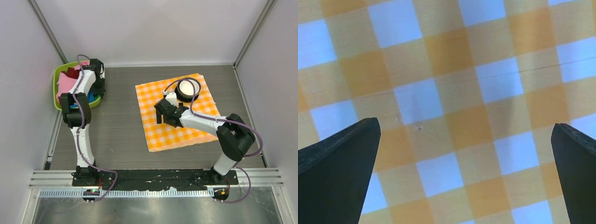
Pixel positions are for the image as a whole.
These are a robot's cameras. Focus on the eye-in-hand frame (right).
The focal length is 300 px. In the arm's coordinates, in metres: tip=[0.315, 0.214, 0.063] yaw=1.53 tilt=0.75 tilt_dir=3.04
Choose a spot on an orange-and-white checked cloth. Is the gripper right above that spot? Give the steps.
Orange-and-white checked cloth: at (476, 25)
Going straight down, the gripper lands at: (461, 113)
Error right in the image ≈ 0.009 m
Error up in the image ≈ 0.055 m
Image right, in the arm's axes = (cos(yaw), sin(yaw)) = (cos(1.53), sin(1.53)) = (0.041, 0.999)
Image up, in the arm's axes = (-sin(yaw), cos(yaw)) = (-0.999, 0.041)
Move = error right × image right + error up × image up = 0.009 × (0.041, 0.999) + 0.055 × (-0.999, 0.041) = (-0.055, 0.011) m
Target = tip + move = (0.315, 0.214) + (-0.055, 0.011) = (0.260, 0.225) m
Length of the move = √((-0.055)² + 0.011²) = 0.056 m
Lined up (within 0.02 m)? 0.056 ≥ 0.02, so no
